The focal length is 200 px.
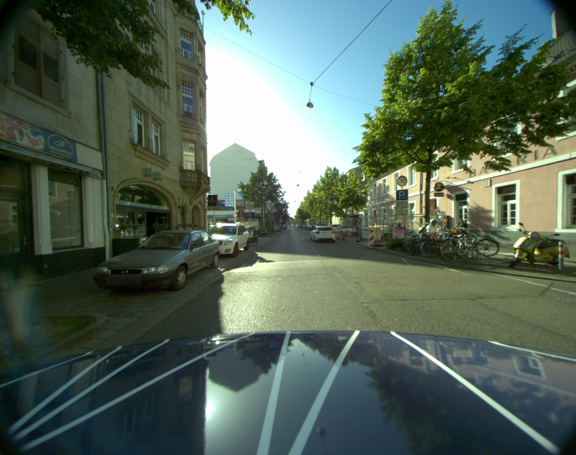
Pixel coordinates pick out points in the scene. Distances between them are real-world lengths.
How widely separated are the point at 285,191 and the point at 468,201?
50.7 meters

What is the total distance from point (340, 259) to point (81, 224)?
9.80 metres

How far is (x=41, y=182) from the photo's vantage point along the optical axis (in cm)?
567

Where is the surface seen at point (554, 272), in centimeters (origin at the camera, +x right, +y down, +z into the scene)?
(827, 132, 631)

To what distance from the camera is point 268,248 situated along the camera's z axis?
14.5 meters

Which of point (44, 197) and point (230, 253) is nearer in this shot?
point (44, 197)

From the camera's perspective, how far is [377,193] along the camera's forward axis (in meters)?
29.4

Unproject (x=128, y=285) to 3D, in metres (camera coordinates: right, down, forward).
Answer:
(-3.22, 1.12, 4.06)

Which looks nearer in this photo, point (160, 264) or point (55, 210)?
point (160, 264)

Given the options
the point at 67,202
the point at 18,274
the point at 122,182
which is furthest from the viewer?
the point at 122,182

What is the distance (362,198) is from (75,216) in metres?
21.7

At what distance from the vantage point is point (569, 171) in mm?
8984

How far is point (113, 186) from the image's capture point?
8021 millimetres

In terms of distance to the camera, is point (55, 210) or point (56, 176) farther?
point (55, 210)

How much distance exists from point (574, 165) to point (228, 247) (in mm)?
15646

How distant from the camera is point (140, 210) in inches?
385

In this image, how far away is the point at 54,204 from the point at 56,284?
3.02 m

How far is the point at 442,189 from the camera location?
629 inches

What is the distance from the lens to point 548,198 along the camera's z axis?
9.72 m

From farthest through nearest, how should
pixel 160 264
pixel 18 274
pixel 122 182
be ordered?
pixel 122 182 > pixel 18 274 > pixel 160 264

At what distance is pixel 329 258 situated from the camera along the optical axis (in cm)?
924

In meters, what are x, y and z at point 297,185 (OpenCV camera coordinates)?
(1.24, -6.43, 29.14)

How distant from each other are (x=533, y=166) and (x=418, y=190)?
938 cm
